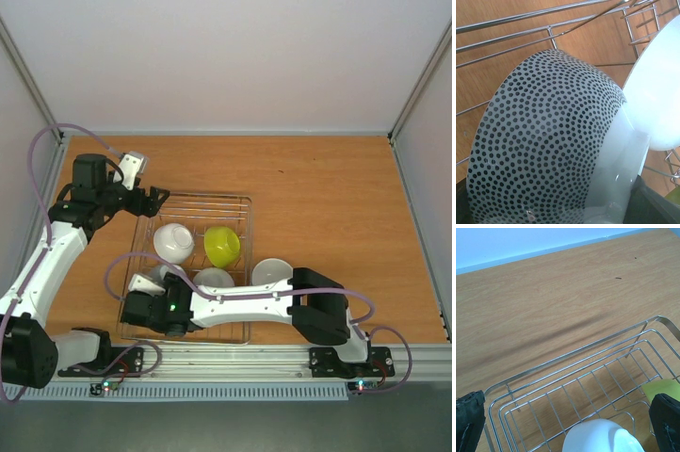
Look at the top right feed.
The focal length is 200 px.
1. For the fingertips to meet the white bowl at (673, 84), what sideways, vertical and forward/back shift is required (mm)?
right by 75 millimeters, up by 39 millimeters, forward by 44 millimeters
